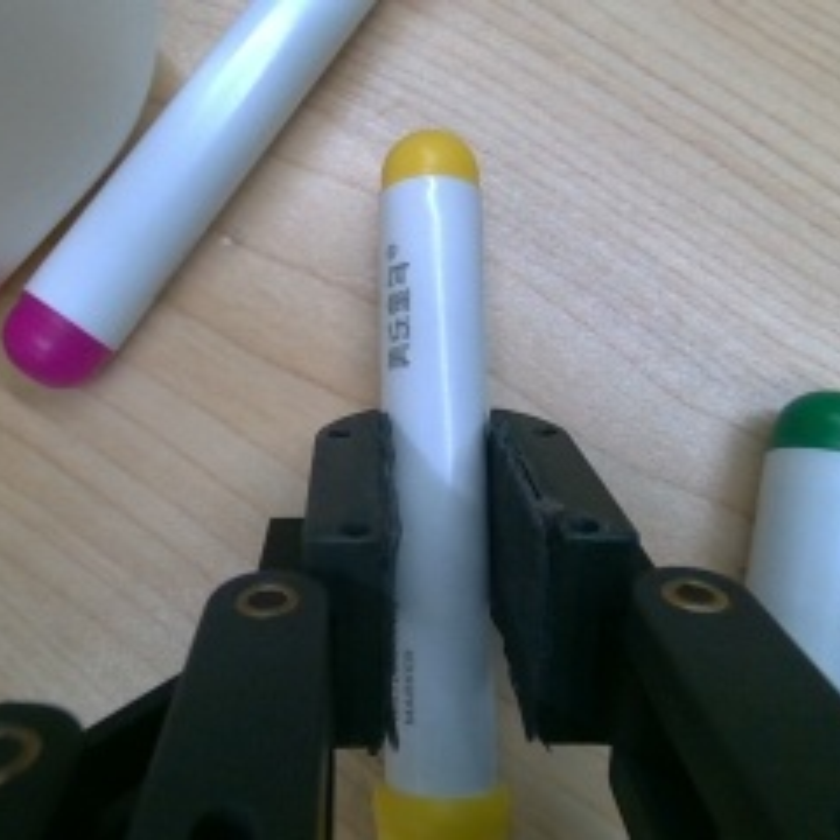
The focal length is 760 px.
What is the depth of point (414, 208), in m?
0.090
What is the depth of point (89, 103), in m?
0.098
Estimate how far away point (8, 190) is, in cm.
9.6
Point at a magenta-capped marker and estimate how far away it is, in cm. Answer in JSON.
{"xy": [159, 194], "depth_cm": 10.7}
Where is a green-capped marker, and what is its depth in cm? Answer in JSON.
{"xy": [817, 509], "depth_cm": 9.7}
